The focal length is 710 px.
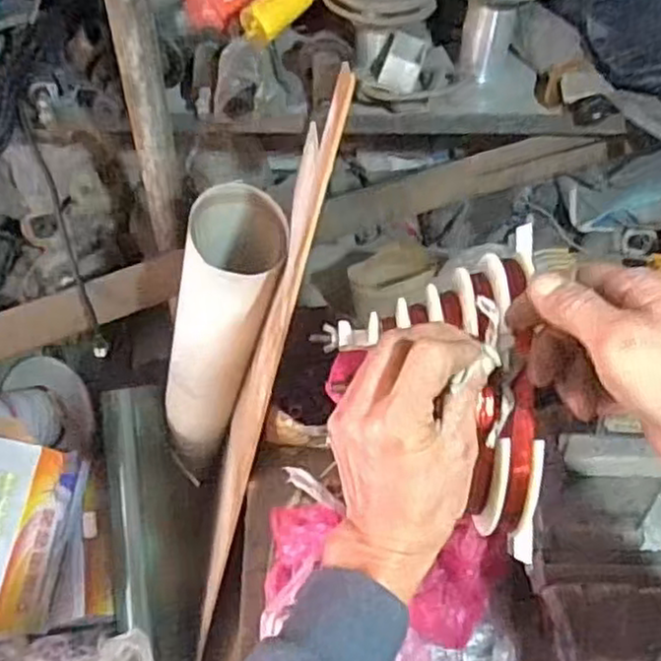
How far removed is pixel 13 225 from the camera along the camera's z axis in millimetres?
1252

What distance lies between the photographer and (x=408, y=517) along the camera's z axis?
0.383 metres

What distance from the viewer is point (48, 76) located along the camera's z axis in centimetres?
93.9

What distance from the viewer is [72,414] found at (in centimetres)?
129.8

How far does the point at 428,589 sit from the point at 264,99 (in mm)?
631

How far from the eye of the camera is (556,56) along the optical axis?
3.304ft

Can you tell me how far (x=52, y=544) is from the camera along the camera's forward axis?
1065 mm

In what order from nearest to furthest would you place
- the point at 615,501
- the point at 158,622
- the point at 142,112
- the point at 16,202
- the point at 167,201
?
the point at 615,501
the point at 142,112
the point at 167,201
the point at 158,622
the point at 16,202

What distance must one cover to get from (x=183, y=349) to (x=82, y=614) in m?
0.477

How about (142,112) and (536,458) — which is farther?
(142,112)

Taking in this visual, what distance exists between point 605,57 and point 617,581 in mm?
761

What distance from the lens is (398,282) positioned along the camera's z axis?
91.2 centimetres

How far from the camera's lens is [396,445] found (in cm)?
36.5

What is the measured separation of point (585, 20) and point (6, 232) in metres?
0.984

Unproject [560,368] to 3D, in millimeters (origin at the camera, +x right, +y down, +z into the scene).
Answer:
(129, 22, 401)

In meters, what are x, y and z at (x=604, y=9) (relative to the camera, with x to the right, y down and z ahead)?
(0.385, -0.450, 1.027)

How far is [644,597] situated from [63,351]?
115.7 cm

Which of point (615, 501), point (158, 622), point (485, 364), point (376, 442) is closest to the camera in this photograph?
point (376, 442)

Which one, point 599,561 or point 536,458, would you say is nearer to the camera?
point 536,458

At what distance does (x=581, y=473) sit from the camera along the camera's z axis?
552 mm

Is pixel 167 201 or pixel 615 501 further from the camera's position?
pixel 167 201

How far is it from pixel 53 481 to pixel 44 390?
264 mm

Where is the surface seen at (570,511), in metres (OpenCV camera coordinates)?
(0.190, 0.144, 0.560)
